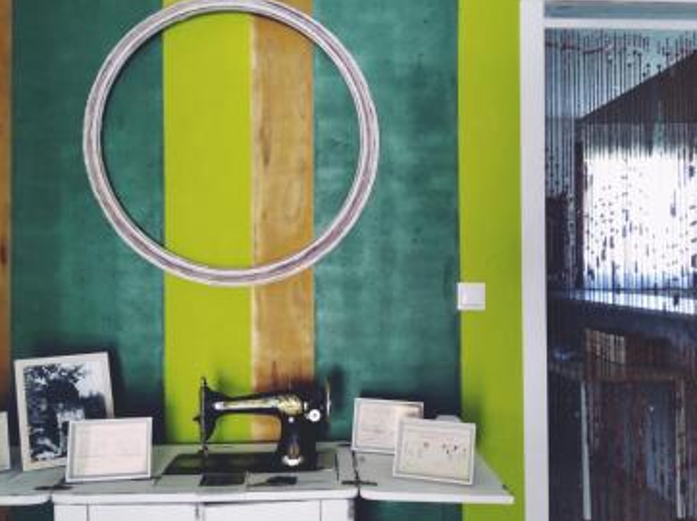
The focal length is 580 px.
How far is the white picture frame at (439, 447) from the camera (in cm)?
165.1
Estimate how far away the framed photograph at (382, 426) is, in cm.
186.1
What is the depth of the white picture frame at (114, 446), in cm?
166.1
